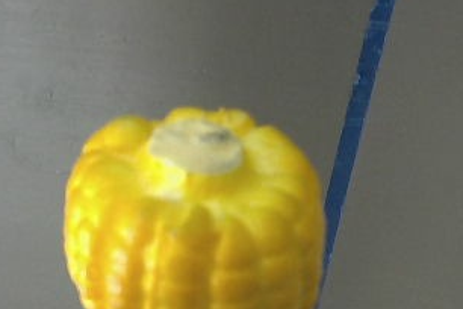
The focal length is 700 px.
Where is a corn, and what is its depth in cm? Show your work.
Pixel: (194, 214)
Opposite edges: (71, 276), (320, 276)
Apparent size = 320 - 71 = 249 px
Physical size ≈ 4.3 cm
Depth = focal length * physical size / apparent size = 700 * 4.3 / 249 = 12.1 cm
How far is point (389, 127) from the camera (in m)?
0.346
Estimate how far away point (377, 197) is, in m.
0.359
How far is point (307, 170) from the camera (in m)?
0.122
